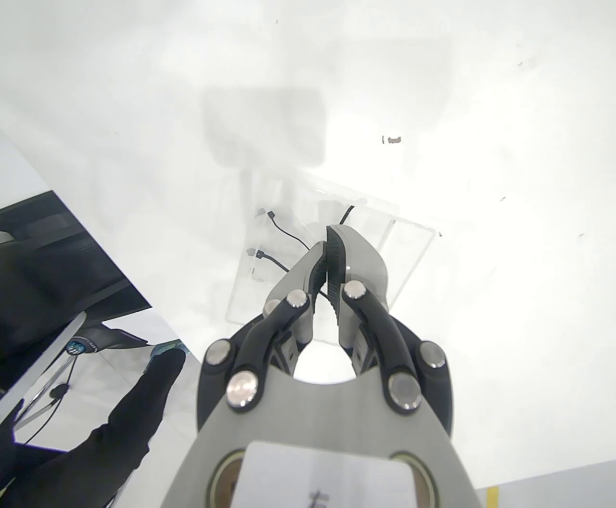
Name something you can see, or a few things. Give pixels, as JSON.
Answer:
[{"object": "black zip tie", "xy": [347, 211]}, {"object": "clear tray", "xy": [410, 239]}]

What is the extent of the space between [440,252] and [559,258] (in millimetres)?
97

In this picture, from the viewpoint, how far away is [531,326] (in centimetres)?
19.8

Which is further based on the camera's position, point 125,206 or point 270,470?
point 125,206

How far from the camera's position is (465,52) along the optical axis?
0.383 ft

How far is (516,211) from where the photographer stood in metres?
0.154

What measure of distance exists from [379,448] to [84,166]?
20.3 cm

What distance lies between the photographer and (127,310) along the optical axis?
530 millimetres

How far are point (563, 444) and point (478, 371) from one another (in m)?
0.222

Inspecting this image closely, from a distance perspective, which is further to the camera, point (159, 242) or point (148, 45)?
point (159, 242)

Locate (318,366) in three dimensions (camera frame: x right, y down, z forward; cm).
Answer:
(-0.8, 12.8, 21.1)

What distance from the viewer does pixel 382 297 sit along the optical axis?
3.57 inches

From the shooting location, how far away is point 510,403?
0.797ft

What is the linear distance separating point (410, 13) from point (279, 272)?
172mm

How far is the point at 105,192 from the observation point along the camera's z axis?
13.9 centimetres

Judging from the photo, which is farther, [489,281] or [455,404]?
[455,404]

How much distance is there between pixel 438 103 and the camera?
12.6 centimetres

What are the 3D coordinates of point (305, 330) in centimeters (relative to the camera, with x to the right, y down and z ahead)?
(-0.8, 3.8, 8.8)
